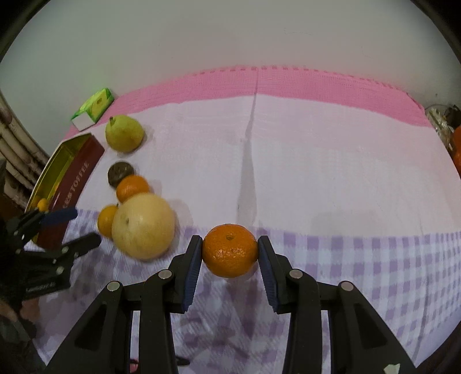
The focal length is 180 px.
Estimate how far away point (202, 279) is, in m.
0.148
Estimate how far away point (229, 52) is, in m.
0.320
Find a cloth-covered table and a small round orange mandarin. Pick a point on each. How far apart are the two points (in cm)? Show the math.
Cloth-covered table: pixel (346, 178), depth ≈ 17.4 cm
Small round orange mandarin: pixel (230, 249), depth ≈ 10.5 cm
Difference across the image ≈ 14.5 cm
Depth difference = 17.4 − 10.5 = 6.9 cm
Total distance = √(difference across the image² + depth difference²) = √(14.5² + 6.9²) = 16.1 cm
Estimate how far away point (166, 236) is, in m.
0.149
